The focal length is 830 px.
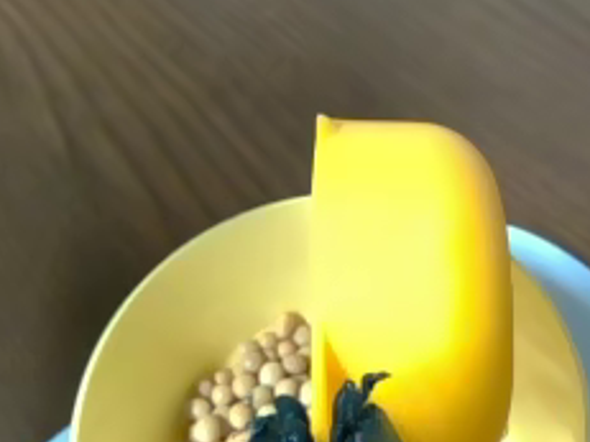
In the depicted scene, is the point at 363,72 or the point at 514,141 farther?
the point at 363,72

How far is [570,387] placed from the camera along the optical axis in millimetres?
186

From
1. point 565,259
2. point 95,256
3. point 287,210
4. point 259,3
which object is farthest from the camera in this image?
point 259,3

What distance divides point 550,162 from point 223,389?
0.553 ft

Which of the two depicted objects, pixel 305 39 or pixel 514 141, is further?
pixel 305 39

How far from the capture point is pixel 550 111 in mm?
345

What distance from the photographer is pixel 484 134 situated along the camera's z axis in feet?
1.127

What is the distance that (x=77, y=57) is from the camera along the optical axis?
412 mm

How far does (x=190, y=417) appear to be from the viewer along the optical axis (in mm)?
234

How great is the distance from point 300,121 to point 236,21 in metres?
0.079

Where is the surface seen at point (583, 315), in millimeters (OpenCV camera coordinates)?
(84, 27, 243)

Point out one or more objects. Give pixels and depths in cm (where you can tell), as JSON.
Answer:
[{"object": "bowl", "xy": [128, 399], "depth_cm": 21.8}, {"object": "yellow scoop", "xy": [412, 282]}]

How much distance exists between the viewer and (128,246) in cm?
33.7

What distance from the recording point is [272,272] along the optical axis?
24.0 centimetres

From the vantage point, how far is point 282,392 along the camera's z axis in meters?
0.232

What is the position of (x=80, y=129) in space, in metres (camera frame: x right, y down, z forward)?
(-0.099, -0.043, 0.382)

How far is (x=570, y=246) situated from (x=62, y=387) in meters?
0.193

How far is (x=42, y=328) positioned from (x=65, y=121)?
11.1 cm
